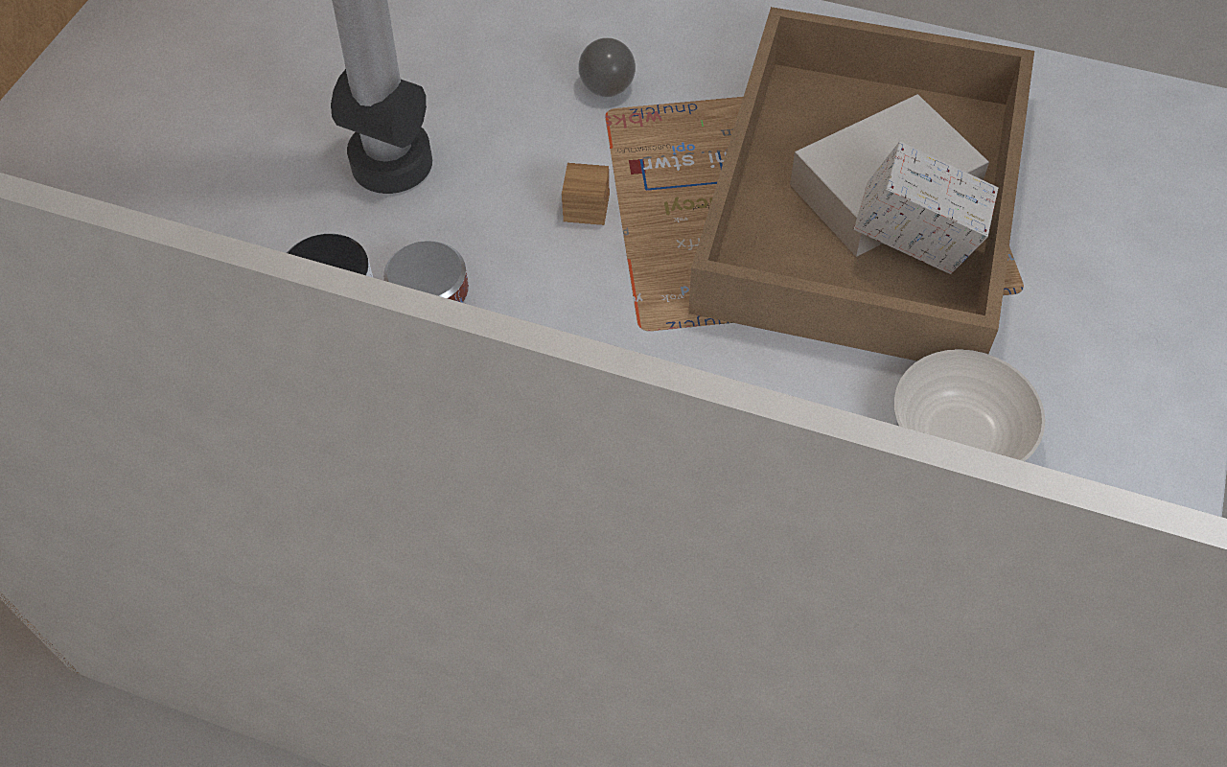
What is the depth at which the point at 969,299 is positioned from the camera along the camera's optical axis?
1.329 meters

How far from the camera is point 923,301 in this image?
1.328 metres

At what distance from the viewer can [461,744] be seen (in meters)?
1.593

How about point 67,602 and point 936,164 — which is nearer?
point 936,164

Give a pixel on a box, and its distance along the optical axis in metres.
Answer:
[926, 208], 1.252 metres

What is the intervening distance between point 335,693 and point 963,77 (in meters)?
1.063

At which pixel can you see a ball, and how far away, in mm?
[607,67], 1456 mm

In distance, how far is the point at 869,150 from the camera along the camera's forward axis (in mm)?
1376

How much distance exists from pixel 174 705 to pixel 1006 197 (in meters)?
1.449

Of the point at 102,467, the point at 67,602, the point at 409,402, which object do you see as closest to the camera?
the point at 409,402

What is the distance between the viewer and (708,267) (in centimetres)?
126.5

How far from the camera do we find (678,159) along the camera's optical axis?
1449 mm

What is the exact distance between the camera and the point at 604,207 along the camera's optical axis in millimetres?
1379

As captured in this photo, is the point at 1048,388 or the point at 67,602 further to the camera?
the point at 67,602

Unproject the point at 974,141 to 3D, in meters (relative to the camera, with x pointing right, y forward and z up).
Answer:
(0.410, 1.454, 0.275)

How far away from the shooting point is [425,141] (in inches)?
56.04

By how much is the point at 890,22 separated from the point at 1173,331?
0.527m

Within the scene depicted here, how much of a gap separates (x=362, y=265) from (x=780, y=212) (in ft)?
1.730

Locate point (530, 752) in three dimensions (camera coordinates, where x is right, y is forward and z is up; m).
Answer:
(-0.098, 1.515, -0.436)
